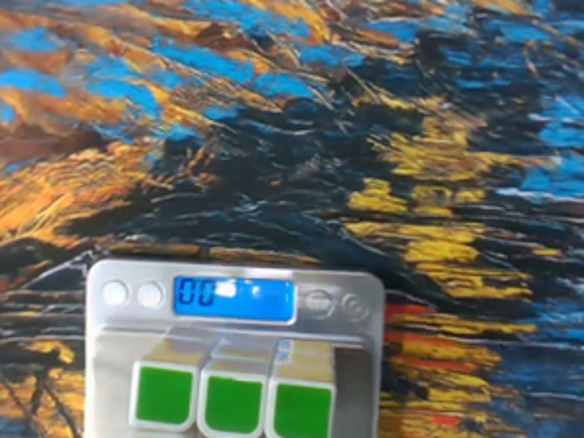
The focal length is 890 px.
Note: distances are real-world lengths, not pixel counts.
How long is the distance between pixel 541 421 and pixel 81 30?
0.704 ft

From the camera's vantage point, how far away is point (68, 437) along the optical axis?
0.33 m

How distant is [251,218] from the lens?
1.045ft

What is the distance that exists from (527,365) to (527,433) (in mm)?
25

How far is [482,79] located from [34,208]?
0.17 m

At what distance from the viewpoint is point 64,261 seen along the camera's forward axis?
323 millimetres

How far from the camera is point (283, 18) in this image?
1.015 ft

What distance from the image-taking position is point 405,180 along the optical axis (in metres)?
0.32

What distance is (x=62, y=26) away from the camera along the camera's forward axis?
1.022 ft

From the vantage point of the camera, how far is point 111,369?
313 millimetres

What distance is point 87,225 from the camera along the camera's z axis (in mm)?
321

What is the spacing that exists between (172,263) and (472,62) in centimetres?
12.5

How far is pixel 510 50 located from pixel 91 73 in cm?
14.5

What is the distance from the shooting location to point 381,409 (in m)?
0.33

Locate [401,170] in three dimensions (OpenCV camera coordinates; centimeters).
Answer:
(3.8, -1.7, 31.5)

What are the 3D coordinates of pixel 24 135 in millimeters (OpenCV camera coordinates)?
(-96, -30, 316)

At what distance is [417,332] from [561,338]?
0.164ft

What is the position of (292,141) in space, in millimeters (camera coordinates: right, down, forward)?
(0, -28, 315)
